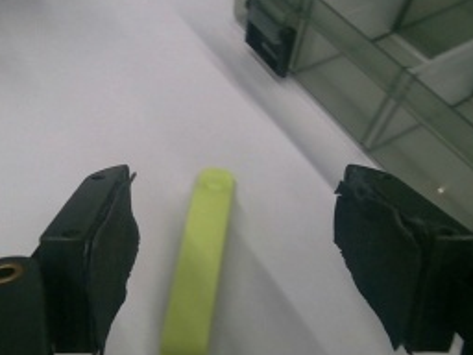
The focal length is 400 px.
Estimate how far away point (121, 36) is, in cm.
19.2
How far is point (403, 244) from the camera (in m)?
0.072
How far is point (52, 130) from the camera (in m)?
0.160
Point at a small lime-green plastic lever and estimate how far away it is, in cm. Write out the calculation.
Pixel: (198, 270)
Opposite edges: (176, 266), (218, 273)
Span in pixels = sqrt((218 - 176)^2 + (273 - 266)^2) = 43 px
Actual span ≈ 1.2 cm
Distance from the camera = focal length * actual span / span in pixels = 400 * 1.2 / 43 = 11.2 cm
